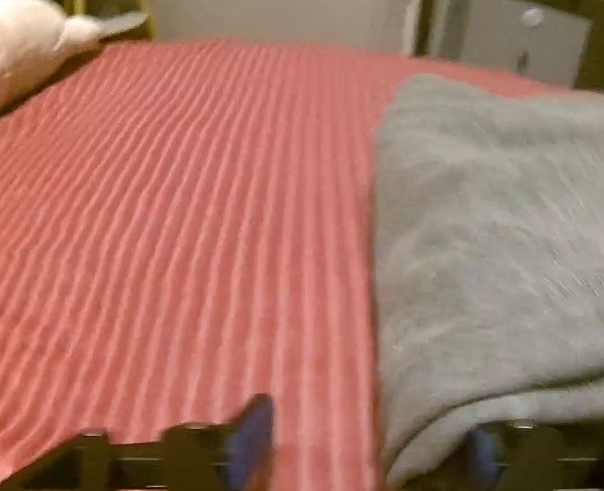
depth to pixel (567, 52)	127.1 centimeters
depth to pixel (290, 7)	177.7 centimeters
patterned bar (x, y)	not in view
bed visible	yes
